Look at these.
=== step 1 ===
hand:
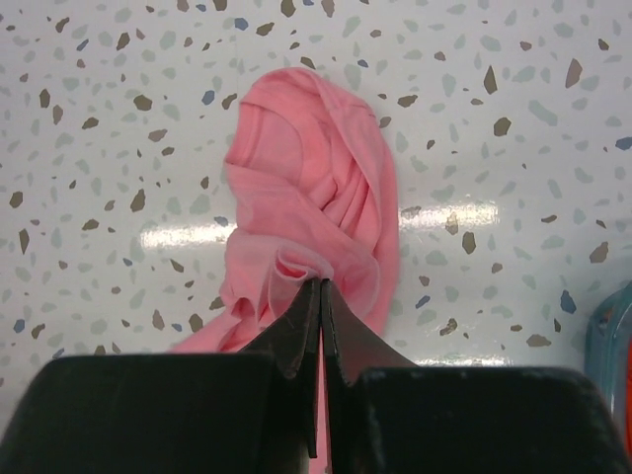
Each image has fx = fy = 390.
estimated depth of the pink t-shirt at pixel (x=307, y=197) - 14.3 in.
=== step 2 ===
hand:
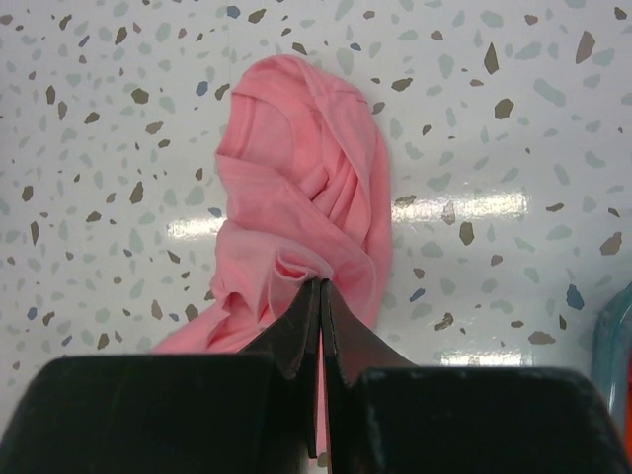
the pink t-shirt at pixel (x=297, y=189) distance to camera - 14.0 in.
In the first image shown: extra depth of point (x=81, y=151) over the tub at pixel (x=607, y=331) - 4.9 in.
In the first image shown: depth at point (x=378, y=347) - 3.4 in.
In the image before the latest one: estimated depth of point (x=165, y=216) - 15.5 in.
